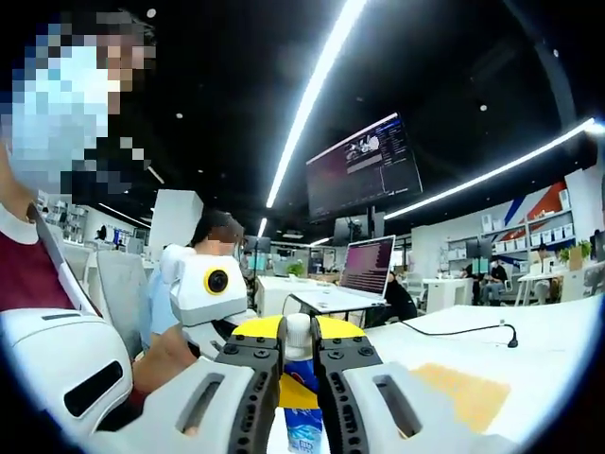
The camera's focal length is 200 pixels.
Based on this photo, what's the distance between the spot at pixel (245, 173) and the spot at pixel (227, 114)?
1: 152 cm 2: 222 cm
1
Seen from the camera, which is farther off, the spot at pixel (216, 309) or the spot at pixel (439, 302)?
1: the spot at pixel (216, 309) 2: the spot at pixel (439, 302)
2
Camera distance of the spot at pixel (245, 371)?
1: 5 cm 2: 11 cm
1
